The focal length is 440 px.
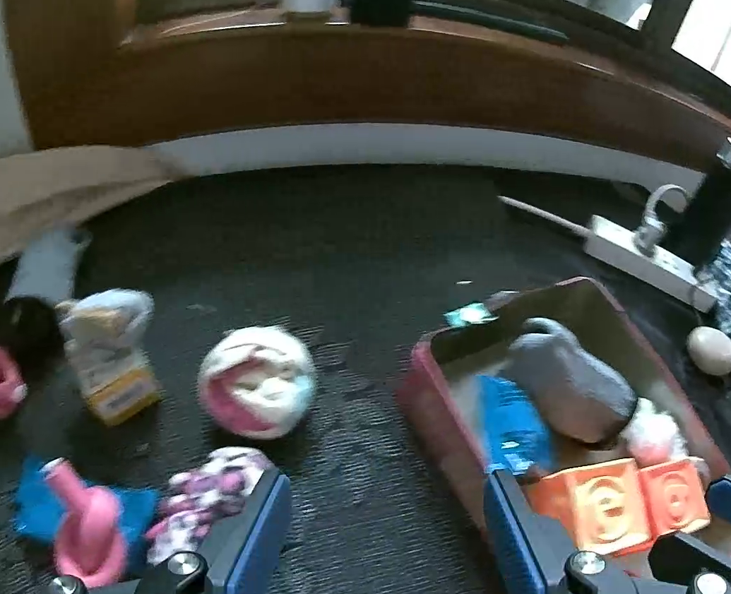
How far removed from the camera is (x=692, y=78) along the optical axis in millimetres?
539

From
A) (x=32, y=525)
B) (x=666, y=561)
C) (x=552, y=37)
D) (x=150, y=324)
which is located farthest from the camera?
(x=552, y=37)

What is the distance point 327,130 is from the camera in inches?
17.11

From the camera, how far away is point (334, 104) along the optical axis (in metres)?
0.412

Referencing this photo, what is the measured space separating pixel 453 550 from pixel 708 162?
30.74 inches

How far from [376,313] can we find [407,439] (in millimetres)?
103

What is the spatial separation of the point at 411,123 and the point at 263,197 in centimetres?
17.8

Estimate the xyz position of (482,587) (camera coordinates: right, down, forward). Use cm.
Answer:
(7.0, 17.1, 21.0)

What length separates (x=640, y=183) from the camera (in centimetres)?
58.4

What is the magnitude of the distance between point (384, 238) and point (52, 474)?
1.041 ft

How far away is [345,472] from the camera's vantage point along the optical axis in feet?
0.826

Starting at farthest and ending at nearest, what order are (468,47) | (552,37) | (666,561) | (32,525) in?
1. (552,37)
2. (468,47)
3. (32,525)
4. (666,561)

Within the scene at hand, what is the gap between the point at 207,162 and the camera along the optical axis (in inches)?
16.51

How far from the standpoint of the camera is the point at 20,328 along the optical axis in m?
0.248

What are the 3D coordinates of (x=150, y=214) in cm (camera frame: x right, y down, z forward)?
(-20.7, -8.6, 38.0)

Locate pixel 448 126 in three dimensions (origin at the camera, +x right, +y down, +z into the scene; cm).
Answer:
(9.2, -19.7, 46.5)

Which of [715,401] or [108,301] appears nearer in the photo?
[108,301]

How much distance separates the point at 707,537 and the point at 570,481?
7.17 inches

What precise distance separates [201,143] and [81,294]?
0.190 metres

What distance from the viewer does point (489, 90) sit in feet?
1.421

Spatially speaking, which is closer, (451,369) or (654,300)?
(451,369)

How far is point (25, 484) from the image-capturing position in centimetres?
19.5

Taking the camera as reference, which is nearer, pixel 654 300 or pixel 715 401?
pixel 715 401
